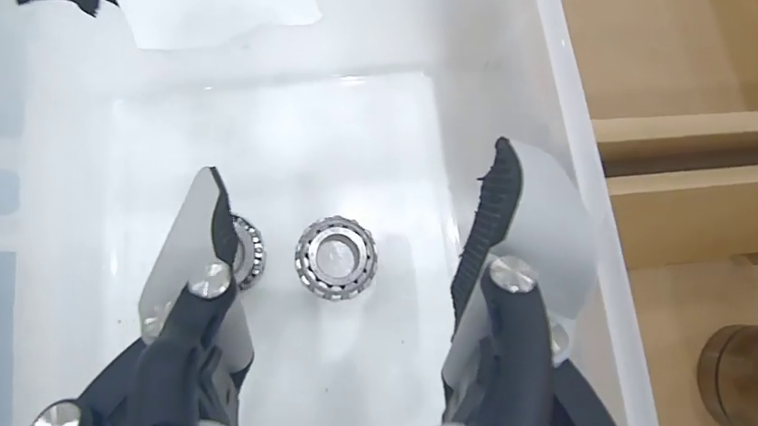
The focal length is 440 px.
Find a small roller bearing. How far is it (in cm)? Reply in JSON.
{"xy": [334, 257], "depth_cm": 19.8}
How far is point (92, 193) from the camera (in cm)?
21.2
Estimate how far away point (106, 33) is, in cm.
17.7
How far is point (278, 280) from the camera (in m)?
0.20
